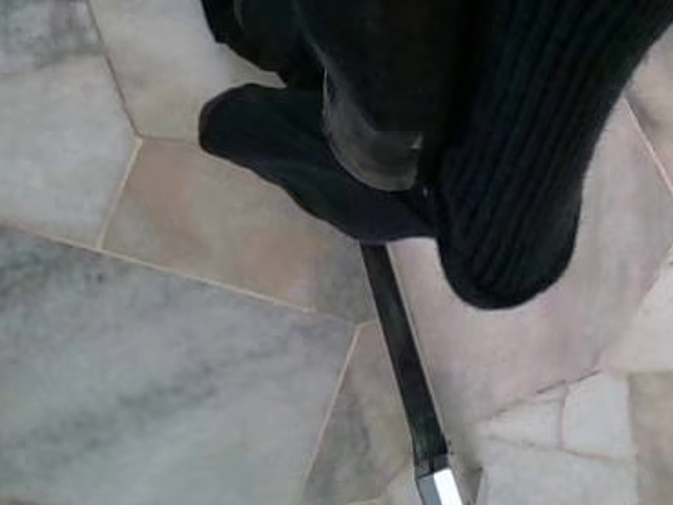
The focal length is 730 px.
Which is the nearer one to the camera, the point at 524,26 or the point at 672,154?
the point at 524,26

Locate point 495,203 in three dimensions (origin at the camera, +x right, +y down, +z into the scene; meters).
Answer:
(0.016, -0.005, 0.070)

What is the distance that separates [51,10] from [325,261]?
12.08 inches

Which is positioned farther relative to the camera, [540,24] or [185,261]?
[185,261]

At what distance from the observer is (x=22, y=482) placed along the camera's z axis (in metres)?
0.75

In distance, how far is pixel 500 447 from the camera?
0.72 m

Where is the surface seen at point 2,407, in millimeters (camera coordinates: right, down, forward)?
(-309, 145, 729)

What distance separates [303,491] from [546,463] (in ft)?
0.81

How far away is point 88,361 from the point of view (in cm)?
71.1

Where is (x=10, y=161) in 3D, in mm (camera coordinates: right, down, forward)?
(-276, -79, 657)

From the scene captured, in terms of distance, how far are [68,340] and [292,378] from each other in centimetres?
20.7

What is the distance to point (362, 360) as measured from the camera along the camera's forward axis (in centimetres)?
69.7

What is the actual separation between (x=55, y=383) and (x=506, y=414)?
43.0cm

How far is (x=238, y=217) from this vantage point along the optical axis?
0.66 m

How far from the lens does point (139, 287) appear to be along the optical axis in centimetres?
68.6

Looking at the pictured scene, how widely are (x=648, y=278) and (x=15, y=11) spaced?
0.60 metres

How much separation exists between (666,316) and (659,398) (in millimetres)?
90

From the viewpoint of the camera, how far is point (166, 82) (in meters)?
0.63

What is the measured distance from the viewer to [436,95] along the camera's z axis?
0.07m

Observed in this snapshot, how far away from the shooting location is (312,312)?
684 millimetres

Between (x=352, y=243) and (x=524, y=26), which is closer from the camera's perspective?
(x=524, y=26)
